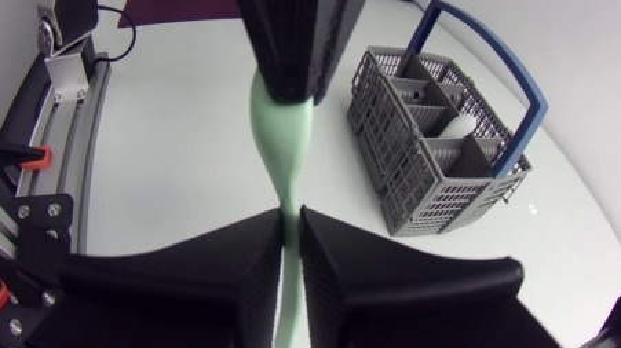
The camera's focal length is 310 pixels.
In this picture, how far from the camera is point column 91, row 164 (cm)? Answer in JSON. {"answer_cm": 31.0}
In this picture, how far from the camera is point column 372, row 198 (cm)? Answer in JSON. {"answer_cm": 37.8}
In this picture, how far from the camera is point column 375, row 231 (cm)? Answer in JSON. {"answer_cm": 35.0}
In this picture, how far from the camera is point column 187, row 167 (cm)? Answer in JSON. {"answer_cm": 34.9}
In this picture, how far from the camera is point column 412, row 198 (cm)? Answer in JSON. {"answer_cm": 29.7}
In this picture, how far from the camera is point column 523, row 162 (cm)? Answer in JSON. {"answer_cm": 30.3}
